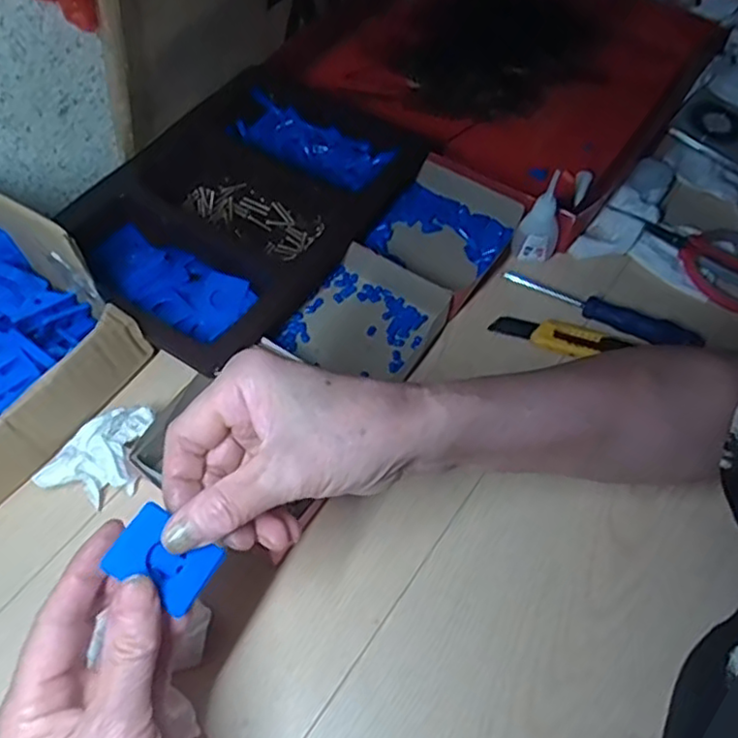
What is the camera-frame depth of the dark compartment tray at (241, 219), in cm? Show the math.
Opposite edges: (375, 117), (156, 348)
True size parallel to the image plane ≈ 26.9 cm
Apparent size = sqrt((375 - 156)^2 + (348 - 117)^2) = 318 px
Focal length ≈ 670 px
Distance from the camera = focal length * true size / apparent size = 670 * 26.9 / 318 = 56.7 cm
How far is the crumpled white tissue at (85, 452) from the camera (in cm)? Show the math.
Opposite edges: (32, 480), (152, 410)
True size parallel to the image plane ≈ 9.3 cm
Apparent size = sqrt((152 - 32)^2 + (480 - 410)^2) = 139 px
Distance from the camera = focal length * true size / apparent size = 670 * 9.3 / 139 = 44.8 cm
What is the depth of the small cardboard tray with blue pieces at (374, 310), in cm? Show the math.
Opposite edges: (307, 300), (420, 359)
True size parallel to the image plane ≈ 9.9 cm
Apparent size = sqrt((420 - 307)^2 + (359 - 300)^2) = 127 px
Distance from the camera = focal length * true size / apparent size = 670 * 9.9 / 127 = 52.2 cm
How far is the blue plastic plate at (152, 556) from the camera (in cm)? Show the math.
Opposite edges: (122, 531), (205, 586)
True size parallel to the image plane ≈ 4.5 cm
Apparent size = sqrt((205 - 122)^2 + (586 - 531)^2) = 100 px
Distance from the camera = focal length * true size / apparent size = 670 * 4.5 / 100 = 30.1 cm
